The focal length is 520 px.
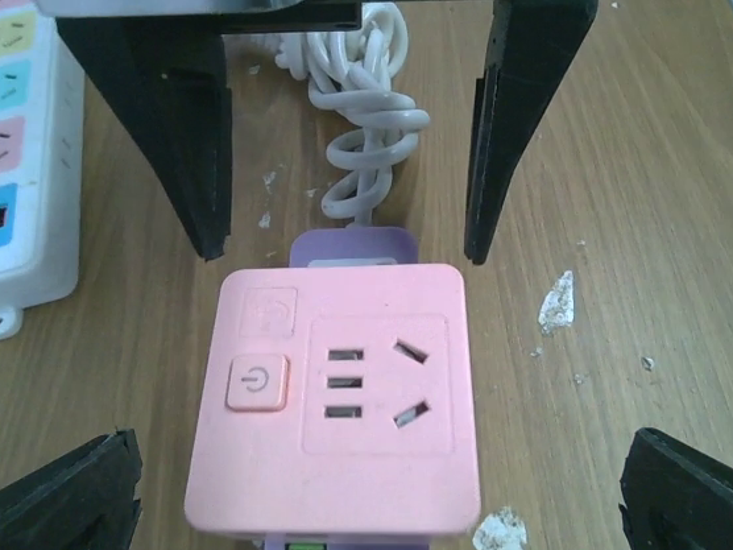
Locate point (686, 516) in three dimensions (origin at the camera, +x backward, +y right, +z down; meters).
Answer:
(-0.075, 0.047, 0.036)

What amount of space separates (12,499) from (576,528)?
0.168m

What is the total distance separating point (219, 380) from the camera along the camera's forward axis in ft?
0.374

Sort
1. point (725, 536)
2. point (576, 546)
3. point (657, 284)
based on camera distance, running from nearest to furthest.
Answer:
point (725, 536) → point (576, 546) → point (657, 284)

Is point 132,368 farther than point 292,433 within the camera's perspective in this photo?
Yes

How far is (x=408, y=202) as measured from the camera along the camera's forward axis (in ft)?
0.792

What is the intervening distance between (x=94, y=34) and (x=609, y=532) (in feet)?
0.698

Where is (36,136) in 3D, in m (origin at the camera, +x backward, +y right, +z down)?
(-0.241, -0.154, -0.064)

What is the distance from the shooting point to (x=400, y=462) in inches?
4.01

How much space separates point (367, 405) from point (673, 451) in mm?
56

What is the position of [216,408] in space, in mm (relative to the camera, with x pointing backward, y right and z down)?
(-111, -32, 29)

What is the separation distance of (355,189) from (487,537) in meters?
0.153

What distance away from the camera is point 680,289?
209 millimetres

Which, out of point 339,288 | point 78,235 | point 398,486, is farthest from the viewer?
point 78,235

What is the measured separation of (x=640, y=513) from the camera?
0.286 feet

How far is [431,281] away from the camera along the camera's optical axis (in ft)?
0.397

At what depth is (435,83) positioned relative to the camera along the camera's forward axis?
0.906 ft

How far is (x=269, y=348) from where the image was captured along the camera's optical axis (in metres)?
0.117

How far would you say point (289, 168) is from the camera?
0.258 m

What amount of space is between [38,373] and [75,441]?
0.120 ft

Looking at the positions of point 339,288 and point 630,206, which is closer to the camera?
point 339,288

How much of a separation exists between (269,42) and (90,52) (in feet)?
0.602
